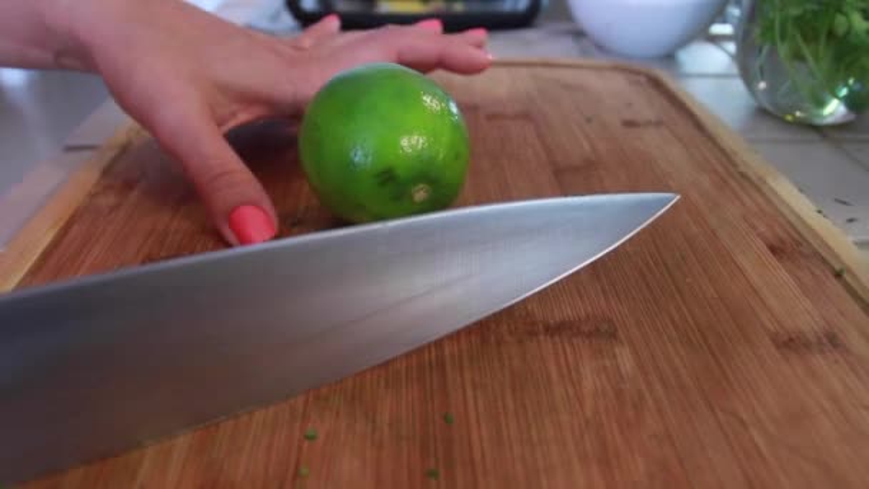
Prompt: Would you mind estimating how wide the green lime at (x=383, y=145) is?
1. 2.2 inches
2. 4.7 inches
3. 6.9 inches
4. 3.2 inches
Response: 1. 2.2 inches

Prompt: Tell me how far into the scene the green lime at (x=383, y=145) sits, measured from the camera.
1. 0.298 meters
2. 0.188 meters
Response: 1. 0.298 meters

